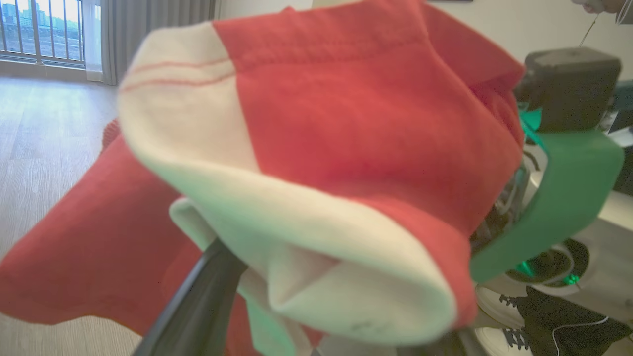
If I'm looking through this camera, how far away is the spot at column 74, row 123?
1479 millimeters.

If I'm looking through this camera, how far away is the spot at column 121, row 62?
2690 millimeters.

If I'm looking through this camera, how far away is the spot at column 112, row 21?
2514 millimeters.

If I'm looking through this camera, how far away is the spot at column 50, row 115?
1499 millimeters.

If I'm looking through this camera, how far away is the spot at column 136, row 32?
2708 millimeters.

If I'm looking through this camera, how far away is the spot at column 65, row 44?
2420 millimeters.

